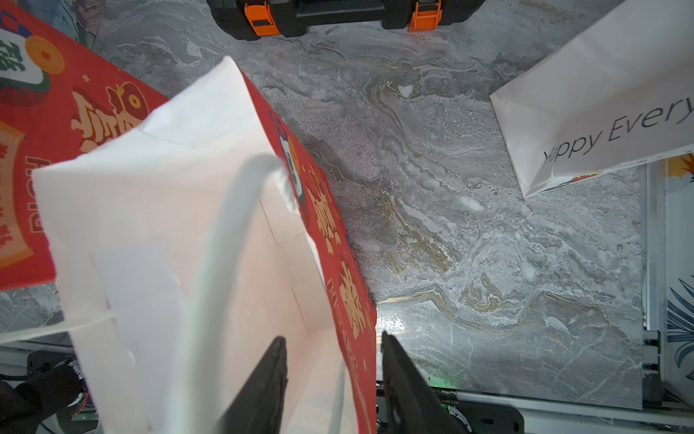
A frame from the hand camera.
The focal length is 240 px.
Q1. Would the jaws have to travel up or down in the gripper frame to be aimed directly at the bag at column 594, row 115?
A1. Up.

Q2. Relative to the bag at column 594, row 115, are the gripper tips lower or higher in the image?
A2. Lower.

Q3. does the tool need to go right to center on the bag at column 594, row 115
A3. Yes.

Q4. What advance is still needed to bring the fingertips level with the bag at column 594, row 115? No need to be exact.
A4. 19 cm.

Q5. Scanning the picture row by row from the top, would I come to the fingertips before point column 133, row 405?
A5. Yes.

